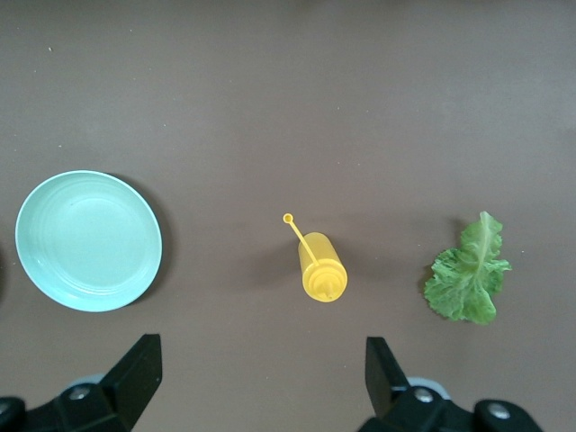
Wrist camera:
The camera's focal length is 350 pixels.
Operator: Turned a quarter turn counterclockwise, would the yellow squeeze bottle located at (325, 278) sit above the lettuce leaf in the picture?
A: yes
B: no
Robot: B
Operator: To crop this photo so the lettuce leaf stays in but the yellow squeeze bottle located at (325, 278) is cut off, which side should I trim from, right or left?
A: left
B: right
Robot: A
